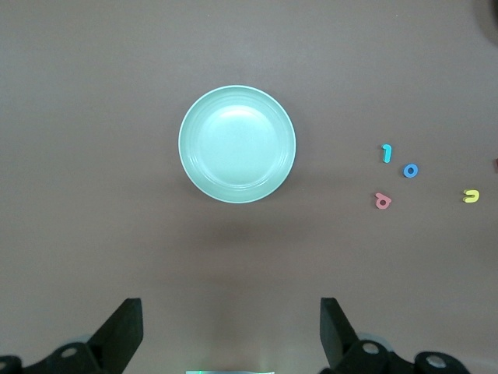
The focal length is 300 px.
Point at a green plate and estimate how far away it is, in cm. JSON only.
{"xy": [237, 138], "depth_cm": 52.4}
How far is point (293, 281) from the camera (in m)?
0.596
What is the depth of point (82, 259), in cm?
58.6
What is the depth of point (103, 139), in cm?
53.0
